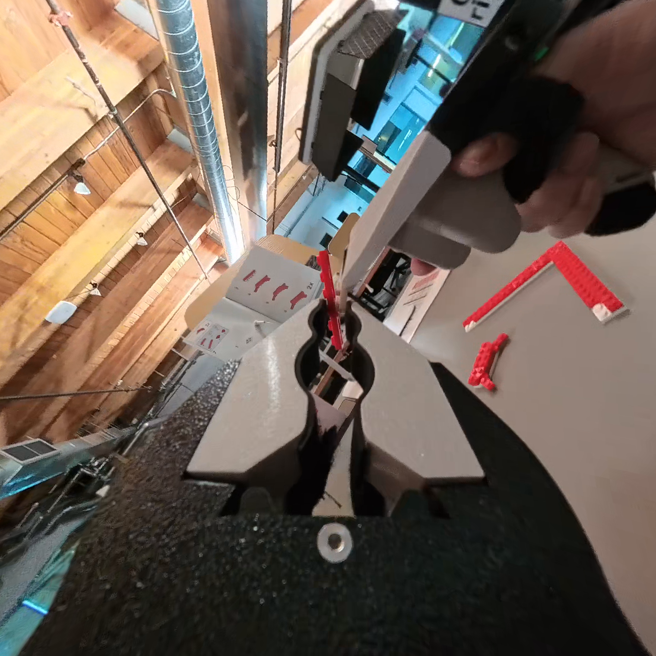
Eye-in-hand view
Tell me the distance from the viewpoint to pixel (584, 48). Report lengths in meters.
Approximately 0.113 meters.
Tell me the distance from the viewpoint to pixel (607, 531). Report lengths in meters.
Approximately 0.137 meters.
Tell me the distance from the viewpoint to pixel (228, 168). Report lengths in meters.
Approximately 3.827 meters.
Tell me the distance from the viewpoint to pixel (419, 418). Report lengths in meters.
Approximately 0.076 meters.
